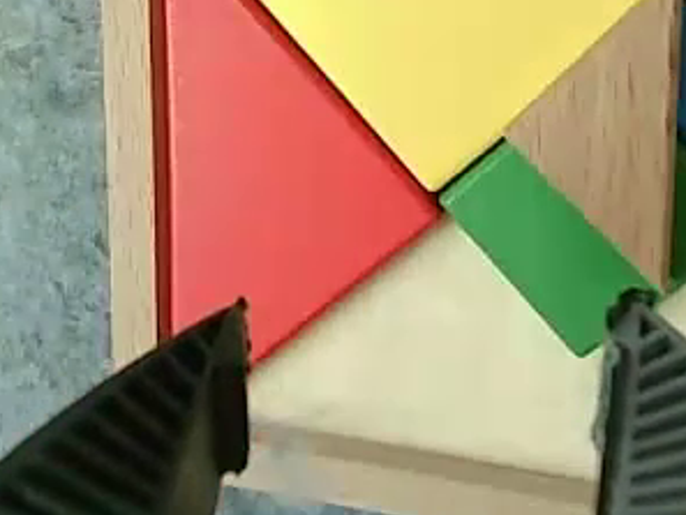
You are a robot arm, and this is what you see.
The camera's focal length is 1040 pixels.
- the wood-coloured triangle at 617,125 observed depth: 16.0 cm
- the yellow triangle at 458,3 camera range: 16.1 cm
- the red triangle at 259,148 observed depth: 17.8 cm
